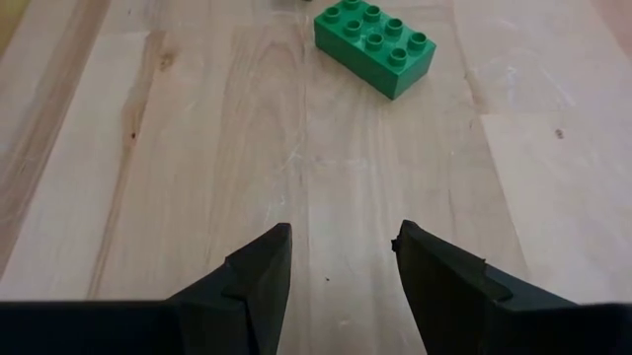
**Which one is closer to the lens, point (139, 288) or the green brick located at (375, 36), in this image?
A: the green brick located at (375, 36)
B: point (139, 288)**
B

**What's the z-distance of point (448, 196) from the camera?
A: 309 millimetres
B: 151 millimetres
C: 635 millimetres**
B

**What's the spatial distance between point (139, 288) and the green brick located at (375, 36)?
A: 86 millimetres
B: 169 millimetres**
B

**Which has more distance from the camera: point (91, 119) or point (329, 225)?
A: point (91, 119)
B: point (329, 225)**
A

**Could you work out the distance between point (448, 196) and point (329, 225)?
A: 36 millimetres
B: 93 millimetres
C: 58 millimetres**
C

